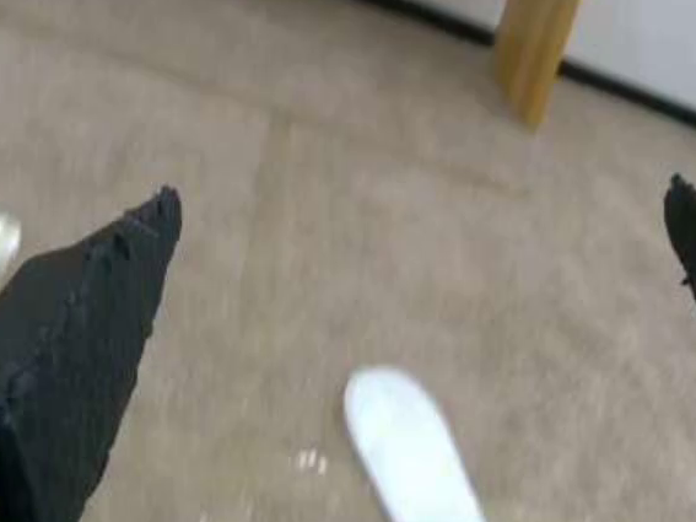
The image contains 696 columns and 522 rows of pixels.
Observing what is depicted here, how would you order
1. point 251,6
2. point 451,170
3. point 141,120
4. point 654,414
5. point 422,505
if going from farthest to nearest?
point 251,6 > point 451,170 > point 141,120 > point 654,414 > point 422,505

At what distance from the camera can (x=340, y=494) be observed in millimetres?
560

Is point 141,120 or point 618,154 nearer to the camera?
point 141,120

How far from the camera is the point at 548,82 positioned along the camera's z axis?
1321 mm

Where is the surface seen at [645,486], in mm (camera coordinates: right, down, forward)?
(341, 194, 678)

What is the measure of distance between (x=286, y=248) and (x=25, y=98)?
413 millimetres

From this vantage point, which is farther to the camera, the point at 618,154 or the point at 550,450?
the point at 618,154

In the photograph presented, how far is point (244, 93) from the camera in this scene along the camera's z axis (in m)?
1.06

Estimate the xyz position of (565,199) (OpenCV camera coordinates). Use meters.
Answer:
(0.432, -0.092, 1.162)

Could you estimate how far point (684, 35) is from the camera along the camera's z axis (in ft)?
5.68

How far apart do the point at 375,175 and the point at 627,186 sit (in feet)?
2.21

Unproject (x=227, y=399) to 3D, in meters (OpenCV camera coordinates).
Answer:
(-0.116, 0.100, 0.595)

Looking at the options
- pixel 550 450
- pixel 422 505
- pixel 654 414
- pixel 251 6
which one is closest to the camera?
pixel 422 505

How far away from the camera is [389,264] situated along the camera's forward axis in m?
0.83

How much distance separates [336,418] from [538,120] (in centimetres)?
94.0

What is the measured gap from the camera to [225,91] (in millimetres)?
1046

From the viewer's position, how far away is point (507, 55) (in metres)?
1.53

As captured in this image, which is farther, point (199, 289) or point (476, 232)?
point (476, 232)

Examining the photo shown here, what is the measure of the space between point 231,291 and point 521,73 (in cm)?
99.4

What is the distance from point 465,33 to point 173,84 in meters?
1.02

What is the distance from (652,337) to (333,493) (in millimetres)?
602

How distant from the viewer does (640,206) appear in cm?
125.1

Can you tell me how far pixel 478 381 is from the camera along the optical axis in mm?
719
